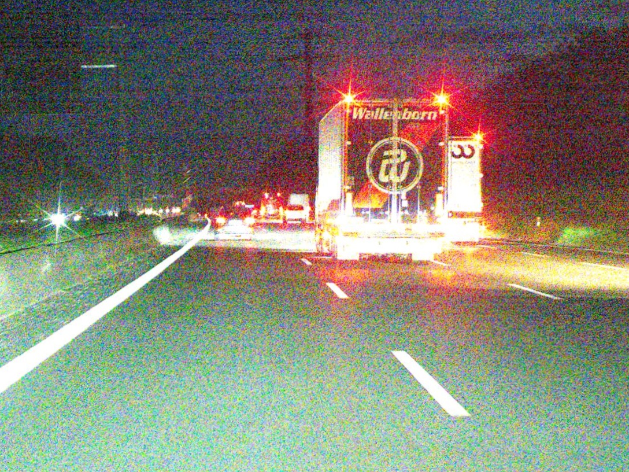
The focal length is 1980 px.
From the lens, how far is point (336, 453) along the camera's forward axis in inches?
491

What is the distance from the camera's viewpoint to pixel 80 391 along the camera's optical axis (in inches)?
644

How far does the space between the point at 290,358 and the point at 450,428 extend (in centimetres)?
607

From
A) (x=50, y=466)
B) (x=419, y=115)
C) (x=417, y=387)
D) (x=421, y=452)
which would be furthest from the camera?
(x=419, y=115)

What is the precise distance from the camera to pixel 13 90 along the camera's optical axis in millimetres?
78605

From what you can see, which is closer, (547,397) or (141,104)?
(547,397)

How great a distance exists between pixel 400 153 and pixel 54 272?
15.5 m

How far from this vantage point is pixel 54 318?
26.3 m

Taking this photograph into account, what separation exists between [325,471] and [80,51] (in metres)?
66.9

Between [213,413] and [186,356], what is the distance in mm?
5503

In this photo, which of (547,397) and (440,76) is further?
(440,76)

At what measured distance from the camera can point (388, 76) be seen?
1804 inches

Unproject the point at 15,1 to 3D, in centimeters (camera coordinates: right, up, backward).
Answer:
(-1192, 928, -7861)

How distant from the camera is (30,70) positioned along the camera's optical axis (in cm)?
7847

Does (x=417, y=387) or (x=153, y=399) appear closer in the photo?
(x=153, y=399)

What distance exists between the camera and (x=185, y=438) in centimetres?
1318

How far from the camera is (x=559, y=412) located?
1513 cm

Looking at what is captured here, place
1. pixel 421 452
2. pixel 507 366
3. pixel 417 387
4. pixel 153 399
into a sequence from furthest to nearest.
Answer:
pixel 507 366
pixel 417 387
pixel 153 399
pixel 421 452

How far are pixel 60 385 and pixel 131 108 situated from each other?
60815mm

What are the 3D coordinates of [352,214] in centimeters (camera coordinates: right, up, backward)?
(96, 54, -4948)

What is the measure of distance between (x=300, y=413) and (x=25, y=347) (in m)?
6.99

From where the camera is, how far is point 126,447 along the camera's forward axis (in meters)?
12.7

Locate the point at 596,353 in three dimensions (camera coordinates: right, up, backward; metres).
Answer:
(2.97, -1.23, -20.94)
